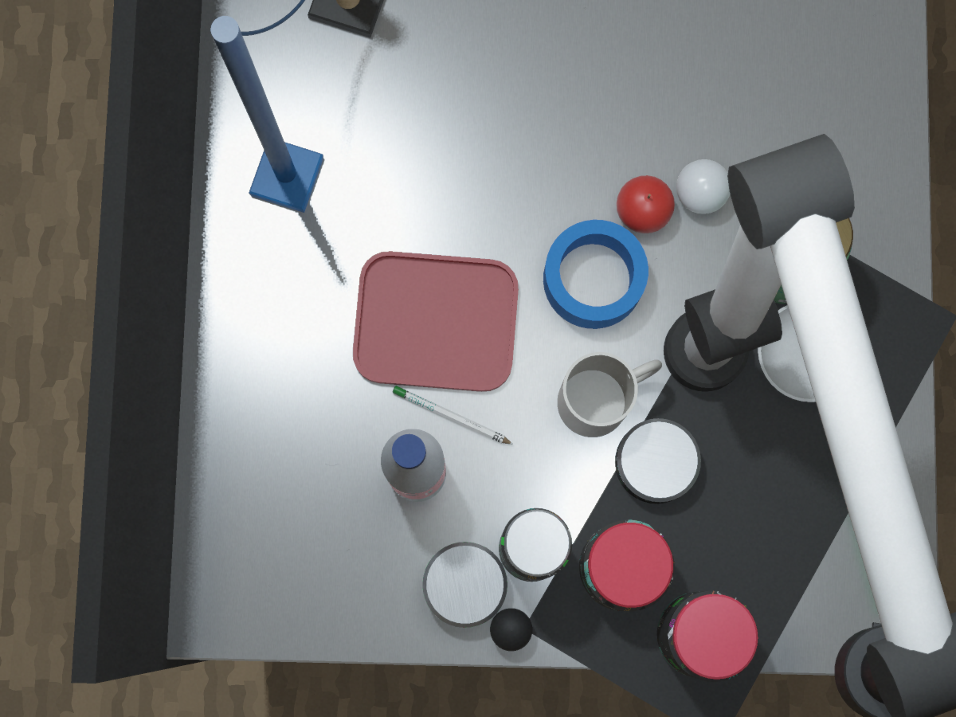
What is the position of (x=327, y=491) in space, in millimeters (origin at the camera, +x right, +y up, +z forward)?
(-155, -136, 1628)

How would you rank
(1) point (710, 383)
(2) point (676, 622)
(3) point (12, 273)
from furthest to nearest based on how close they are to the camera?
1. (3) point (12, 273)
2. (1) point (710, 383)
3. (2) point (676, 622)

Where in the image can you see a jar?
[627,566]

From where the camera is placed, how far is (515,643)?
1.568 meters

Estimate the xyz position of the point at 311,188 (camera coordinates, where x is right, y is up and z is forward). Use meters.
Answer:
(-0.175, 0.179, 1.670)

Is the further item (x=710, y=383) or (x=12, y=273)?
(x=12, y=273)

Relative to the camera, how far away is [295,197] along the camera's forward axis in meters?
1.661

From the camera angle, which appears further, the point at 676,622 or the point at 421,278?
the point at 421,278

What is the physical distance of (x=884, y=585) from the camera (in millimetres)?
1147

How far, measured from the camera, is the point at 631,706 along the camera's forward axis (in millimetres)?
2487

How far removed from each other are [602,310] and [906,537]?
536 millimetres

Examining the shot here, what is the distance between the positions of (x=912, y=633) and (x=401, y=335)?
679 millimetres

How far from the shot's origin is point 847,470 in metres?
1.144

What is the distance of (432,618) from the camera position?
160.9 cm

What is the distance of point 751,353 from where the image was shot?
165.2 centimetres

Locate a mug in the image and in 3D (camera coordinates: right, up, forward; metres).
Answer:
[600,393], at (0.127, -0.036, 1.641)

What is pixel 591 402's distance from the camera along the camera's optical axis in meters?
1.640

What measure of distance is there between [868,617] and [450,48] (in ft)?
2.427

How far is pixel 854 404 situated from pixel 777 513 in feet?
1.683
